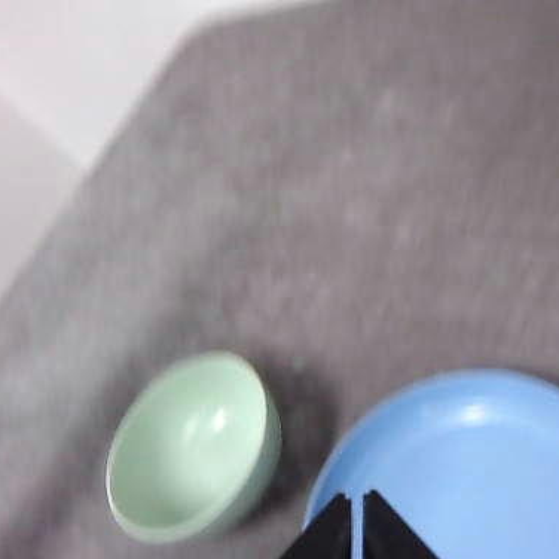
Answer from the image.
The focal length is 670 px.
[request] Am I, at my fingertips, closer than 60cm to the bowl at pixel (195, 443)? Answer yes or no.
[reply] yes
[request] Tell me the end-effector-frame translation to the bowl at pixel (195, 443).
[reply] left: 12.5cm, down: 18.4cm, forward: 36.2cm
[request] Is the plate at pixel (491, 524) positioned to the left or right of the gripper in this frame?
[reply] right
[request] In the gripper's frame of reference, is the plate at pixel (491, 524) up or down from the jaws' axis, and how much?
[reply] down: 15.8cm
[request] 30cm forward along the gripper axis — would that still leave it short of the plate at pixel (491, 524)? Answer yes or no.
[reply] no
